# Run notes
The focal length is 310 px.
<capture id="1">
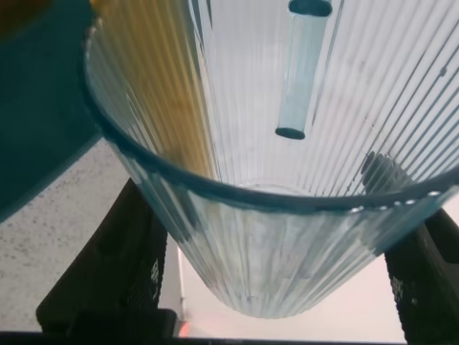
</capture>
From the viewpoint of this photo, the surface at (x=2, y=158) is thirteen centimetres away.
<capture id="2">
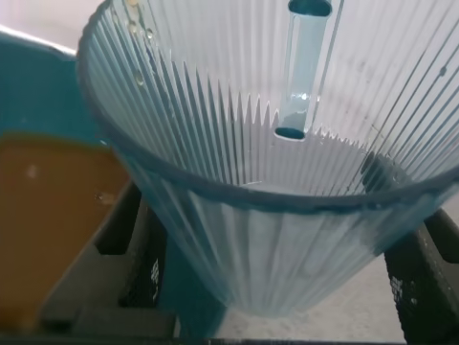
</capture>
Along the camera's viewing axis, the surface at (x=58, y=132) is twenty-seven centimetres out.
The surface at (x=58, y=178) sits twenty-six centimetres from the camera.
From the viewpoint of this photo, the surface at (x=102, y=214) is twenty-six centimetres away.
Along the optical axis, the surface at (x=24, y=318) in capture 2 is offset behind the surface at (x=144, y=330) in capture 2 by fourteen centimetres.
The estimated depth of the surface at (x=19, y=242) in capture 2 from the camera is twenty-three centimetres.
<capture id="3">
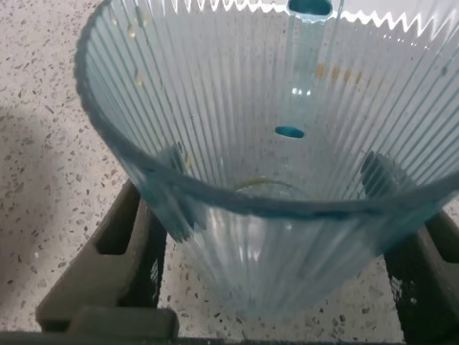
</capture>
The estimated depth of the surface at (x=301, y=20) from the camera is eleven centimetres.
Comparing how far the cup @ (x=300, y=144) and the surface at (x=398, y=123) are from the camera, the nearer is the surface at (x=398, y=123).
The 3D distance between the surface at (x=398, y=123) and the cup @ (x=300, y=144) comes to five centimetres.
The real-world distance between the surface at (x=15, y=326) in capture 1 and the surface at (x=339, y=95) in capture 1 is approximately thirty-two centimetres.
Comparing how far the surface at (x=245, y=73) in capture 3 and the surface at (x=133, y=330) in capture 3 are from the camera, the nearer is the surface at (x=133, y=330) in capture 3.
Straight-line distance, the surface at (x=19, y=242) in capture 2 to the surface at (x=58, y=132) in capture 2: nine centimetres.
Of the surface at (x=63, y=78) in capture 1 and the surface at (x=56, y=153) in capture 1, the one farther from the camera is the surface at (x=63, y=78) in capture 1.
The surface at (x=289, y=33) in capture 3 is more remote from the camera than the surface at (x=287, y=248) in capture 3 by five centimetres.
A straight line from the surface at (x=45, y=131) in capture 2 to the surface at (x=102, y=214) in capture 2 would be eight centimetres long.
